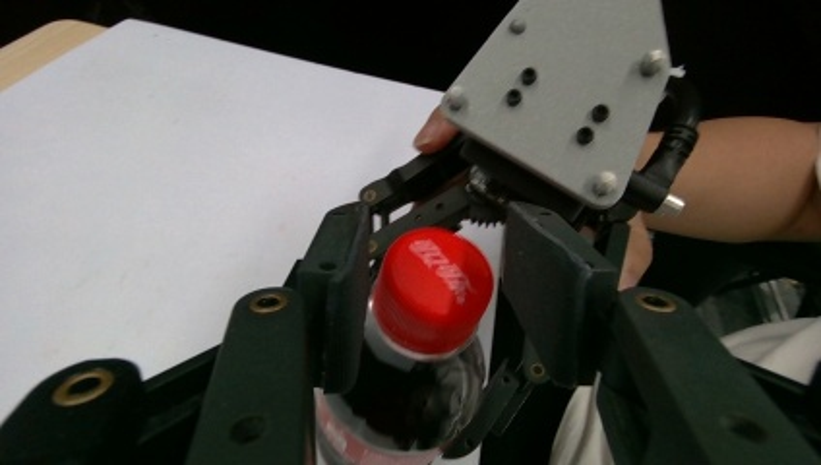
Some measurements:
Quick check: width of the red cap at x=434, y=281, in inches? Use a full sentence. The span of the red cap at x=434, y=281 from edge to edge is 1.1 in.
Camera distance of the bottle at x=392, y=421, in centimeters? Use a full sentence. The z-distance from the camera to the bottle at x=392, y=421 is 13.0 cm.
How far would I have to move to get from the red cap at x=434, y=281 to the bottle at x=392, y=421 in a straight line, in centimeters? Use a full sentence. distance from the red cap at x=434, y=281 to the bottle at x=392, y=421 is roughly 5.2 cm
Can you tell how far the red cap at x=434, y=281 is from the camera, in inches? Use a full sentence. The estimated depth of the red cap at x=434, y=281 from the camera is 4.3 in.
